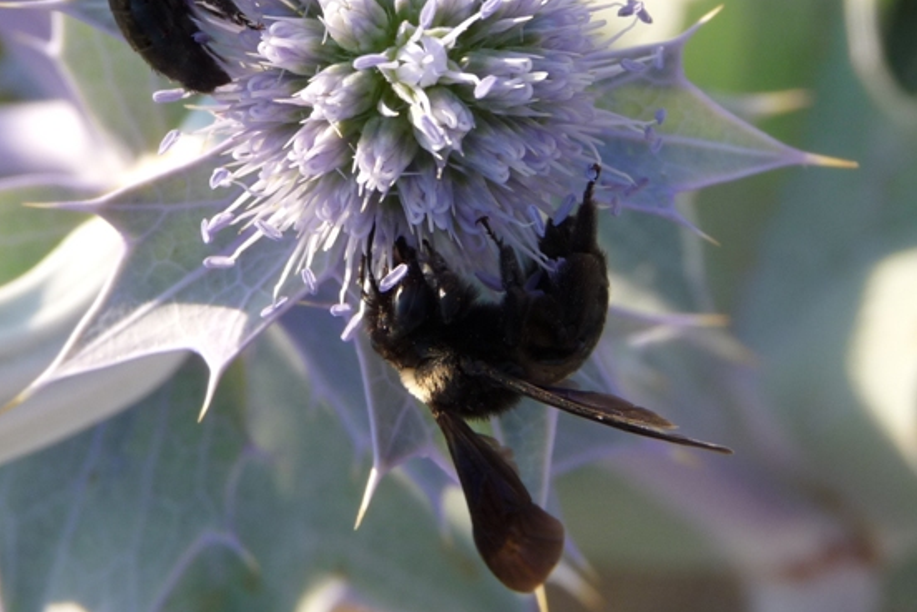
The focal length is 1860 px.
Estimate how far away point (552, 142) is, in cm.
9.4
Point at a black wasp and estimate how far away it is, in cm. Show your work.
Location: (504, 371)
Edge pixels: (484, 222), (530, 591)
Apparent size = sqrt((530 - 484)^2 + (591 - 222)^2) = 372 px
True size ≈ 1.9 cm
Distance from the camera = focal length * true size / apparent size = 1860 * 1.9 / 372 = 9.5 cm
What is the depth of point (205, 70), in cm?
9.6
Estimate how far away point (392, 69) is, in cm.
9.4
